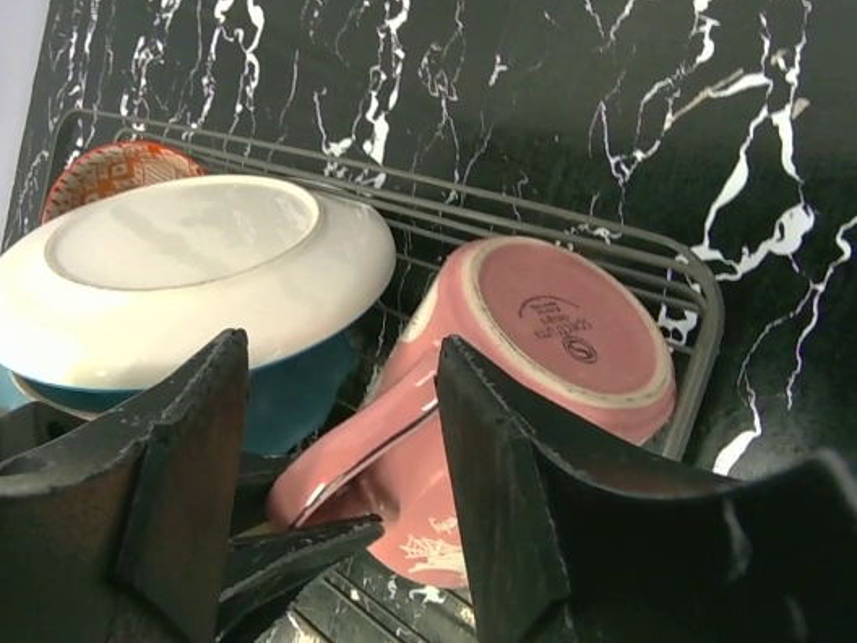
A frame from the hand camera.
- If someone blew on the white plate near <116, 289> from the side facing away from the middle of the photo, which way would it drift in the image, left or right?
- Right
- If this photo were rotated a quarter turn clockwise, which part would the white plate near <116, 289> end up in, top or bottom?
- Top
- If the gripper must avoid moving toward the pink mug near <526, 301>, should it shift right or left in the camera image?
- Left
